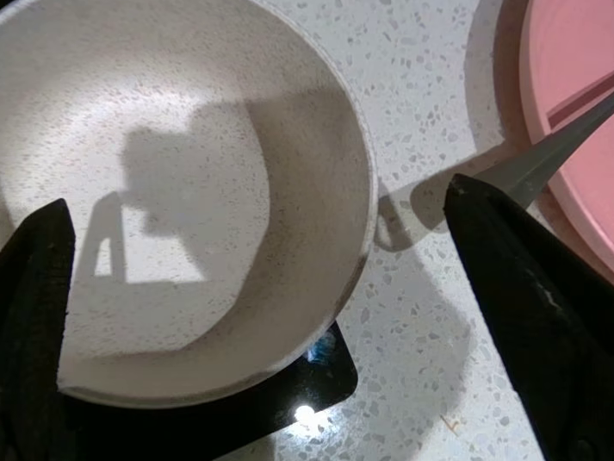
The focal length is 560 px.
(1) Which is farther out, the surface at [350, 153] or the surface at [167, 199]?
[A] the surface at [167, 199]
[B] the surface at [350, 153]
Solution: [A]
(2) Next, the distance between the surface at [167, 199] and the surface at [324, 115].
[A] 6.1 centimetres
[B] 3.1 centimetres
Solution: [A]
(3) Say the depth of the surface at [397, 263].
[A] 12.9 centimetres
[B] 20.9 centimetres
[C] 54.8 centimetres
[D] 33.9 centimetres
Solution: [B]
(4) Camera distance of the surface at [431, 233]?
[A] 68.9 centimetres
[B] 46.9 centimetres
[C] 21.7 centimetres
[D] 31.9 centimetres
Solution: [C]
